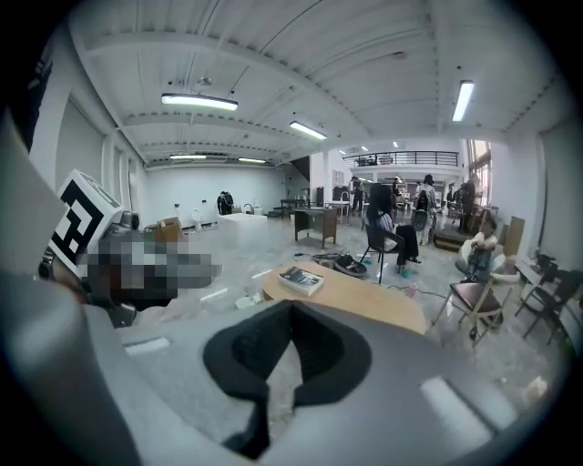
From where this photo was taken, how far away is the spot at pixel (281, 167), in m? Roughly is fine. 5.8
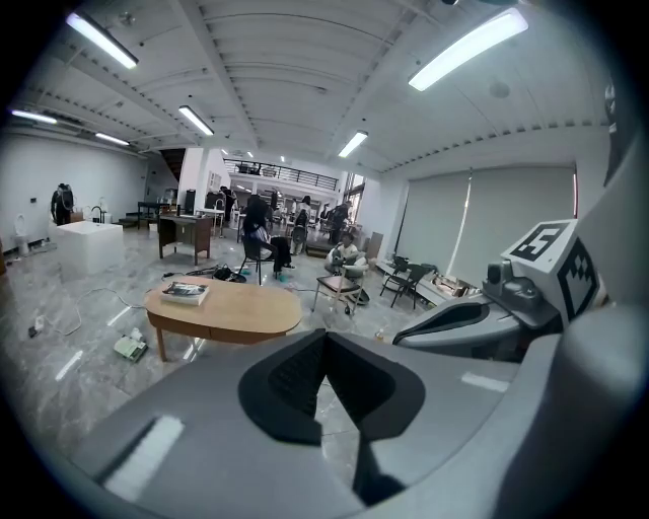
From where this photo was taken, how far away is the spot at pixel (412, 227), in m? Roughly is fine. 3.5
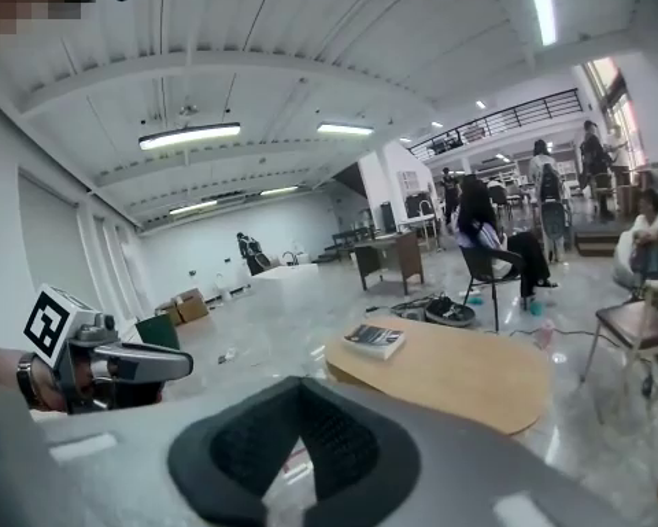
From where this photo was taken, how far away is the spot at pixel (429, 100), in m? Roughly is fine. 3.2
